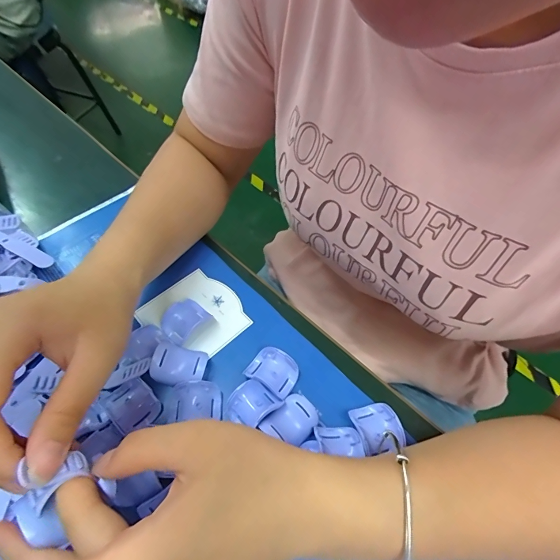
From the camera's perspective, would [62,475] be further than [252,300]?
No

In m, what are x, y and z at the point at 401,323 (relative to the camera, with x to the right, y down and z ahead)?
(0.123, 0.045, 0.346)

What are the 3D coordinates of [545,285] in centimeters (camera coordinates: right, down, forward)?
(13.6, 0.3, 17.5)

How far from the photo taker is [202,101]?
30.0cm

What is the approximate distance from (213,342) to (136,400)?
70 millimetres

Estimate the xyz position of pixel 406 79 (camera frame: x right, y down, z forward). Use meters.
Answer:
(0.066, -0.105, 0.179)

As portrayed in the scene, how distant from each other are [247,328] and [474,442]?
179 mm

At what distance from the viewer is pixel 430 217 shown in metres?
0.196

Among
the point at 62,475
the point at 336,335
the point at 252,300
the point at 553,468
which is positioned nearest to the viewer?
the point at 62,475

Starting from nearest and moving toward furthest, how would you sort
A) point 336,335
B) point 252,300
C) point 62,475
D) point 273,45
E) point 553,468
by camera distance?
1. point 62,475
2. point 553,468
3. point 273,45
4. point 252,300
5. point 336,335

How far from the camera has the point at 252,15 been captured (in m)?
0.229

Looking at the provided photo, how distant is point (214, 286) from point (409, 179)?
192mm

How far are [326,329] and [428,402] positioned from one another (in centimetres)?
13.9

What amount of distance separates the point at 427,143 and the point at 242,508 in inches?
7.68

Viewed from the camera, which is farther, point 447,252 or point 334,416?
point 334,416

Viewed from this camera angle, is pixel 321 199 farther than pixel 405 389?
No

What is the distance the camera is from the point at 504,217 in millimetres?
172

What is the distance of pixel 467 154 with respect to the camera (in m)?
0.173

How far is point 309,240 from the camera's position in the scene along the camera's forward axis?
0.275m

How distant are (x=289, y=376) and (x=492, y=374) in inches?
9.85

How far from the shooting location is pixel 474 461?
185mm

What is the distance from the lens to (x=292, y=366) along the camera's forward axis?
268 mm

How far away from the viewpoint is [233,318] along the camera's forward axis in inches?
11.77
